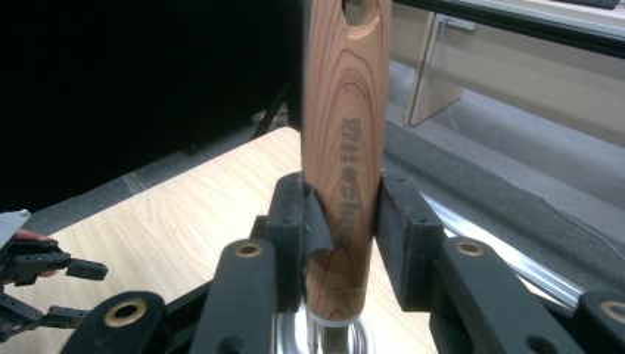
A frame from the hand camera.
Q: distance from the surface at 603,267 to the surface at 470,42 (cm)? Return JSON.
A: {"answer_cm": 112.8}
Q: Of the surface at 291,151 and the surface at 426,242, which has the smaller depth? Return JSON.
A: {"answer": "surface at 426,242"}
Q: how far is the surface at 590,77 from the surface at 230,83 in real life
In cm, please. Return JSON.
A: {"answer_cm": 138.8}
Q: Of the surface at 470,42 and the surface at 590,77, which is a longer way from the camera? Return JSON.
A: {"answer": "surface at 470,42"}
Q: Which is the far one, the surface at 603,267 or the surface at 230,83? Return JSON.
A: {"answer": "surface at 603,267"}
